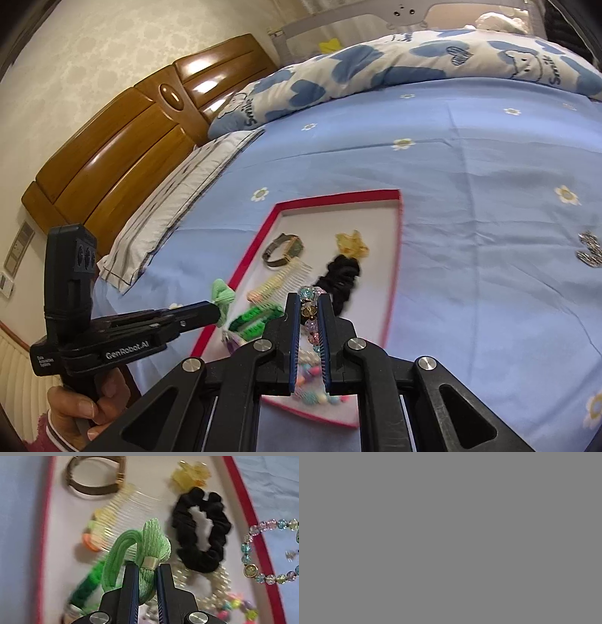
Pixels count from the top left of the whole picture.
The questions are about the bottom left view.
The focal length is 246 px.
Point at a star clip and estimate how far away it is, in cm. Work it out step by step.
Position in the image: (192, 474)
Opposite edges: (177, 468), (205, 485)
Apparent size = sqrt((205 - 177)**2 + (485 - 468)**2) = 33 px
Actual size ~ 3.6 cm
Distance = focal length * actual size / apparent size = 246 * 3.6 / 33 = 26.8 cm
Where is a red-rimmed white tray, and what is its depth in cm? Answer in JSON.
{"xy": [232, 469], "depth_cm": 29.5}
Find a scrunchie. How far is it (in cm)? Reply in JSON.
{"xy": [201, 534], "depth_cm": 22.3}
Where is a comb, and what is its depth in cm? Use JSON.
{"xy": [117, 509], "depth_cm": 23.1}
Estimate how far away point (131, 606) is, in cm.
8.9
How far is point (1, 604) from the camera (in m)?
0.154
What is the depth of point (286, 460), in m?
0.399
